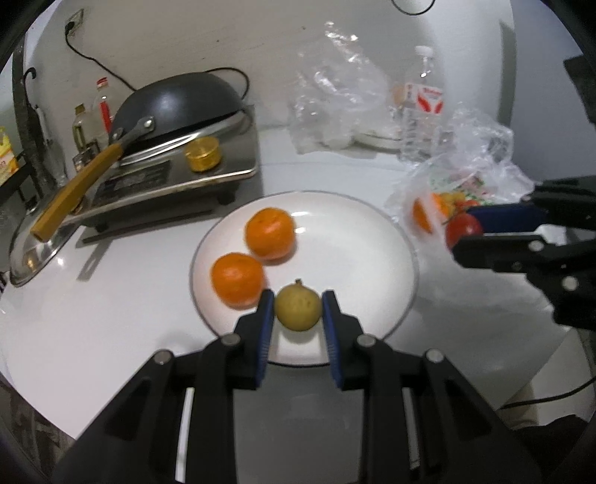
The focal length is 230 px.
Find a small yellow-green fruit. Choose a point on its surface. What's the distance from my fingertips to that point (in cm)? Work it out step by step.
Where the fingertips would meet: pixel (295, 299), depth ≈ 13.1 cm
Small yellow-green fruit: pixel (298, 305), depth ≈ 10.7 cm
Forward = object depth - fingertip depth = 10.7 - 13.1 = -2.4 cm
Right of the fingertips ≈ 0.1 cm
Down from the fingertips ≈ -0.3 cm
Straight-line distance = √(forward² + right² + down²) = √((-2.4)² + 0.1² + (-0.3)²) = 2.4 cm
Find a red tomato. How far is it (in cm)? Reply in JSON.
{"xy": [461, 229], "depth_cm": 10.3}
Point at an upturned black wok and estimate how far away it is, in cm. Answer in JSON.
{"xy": [179, 101], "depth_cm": 28.6}
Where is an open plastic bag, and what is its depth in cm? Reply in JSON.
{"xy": [481, 164], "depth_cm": 24.3}
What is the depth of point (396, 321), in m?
0.125
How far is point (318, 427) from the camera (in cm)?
10.3
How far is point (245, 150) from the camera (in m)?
0.239
